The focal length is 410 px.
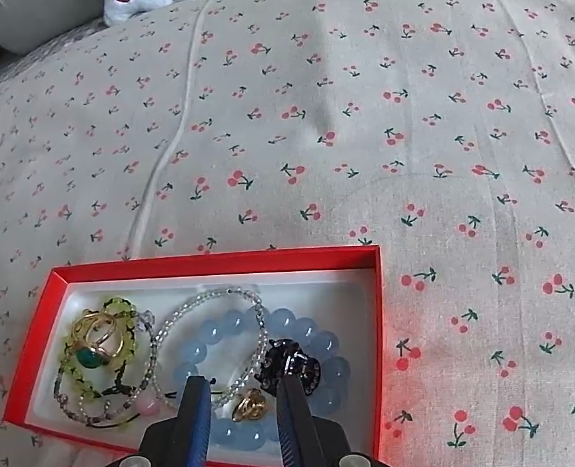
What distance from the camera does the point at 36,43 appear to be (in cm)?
64.6

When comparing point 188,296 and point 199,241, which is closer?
point 188,296

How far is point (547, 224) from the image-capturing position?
0.661 feet

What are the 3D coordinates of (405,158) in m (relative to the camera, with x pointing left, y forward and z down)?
(-0.076, 0.253, -0.049)

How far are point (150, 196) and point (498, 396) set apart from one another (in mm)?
254

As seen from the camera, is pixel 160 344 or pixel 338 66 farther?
pixel 338 66

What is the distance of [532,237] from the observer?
0.652 ft

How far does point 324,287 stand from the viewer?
6.96 inches

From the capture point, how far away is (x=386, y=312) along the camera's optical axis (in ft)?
0.672

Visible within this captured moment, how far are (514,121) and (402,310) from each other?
0.564ft

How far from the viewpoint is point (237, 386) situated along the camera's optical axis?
0.150 metres

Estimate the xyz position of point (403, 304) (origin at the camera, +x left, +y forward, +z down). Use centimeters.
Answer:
(-6.0, 20.4, 3.5)

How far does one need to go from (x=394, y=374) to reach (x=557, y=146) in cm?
19.7

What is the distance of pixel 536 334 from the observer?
0.570 feet

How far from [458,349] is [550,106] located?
209mm

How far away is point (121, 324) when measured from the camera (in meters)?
0.190

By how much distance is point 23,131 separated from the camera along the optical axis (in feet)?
1.317

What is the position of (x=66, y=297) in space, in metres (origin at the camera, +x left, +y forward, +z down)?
(0.125, 0.208, 0.034)

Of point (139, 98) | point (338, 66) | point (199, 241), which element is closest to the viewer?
point (199, 241)

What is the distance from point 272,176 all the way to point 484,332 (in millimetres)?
155

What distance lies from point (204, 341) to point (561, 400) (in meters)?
0.171

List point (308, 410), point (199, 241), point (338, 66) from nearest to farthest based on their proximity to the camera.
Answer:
point (308, 410) → point (199, 241) → point (338, 66)
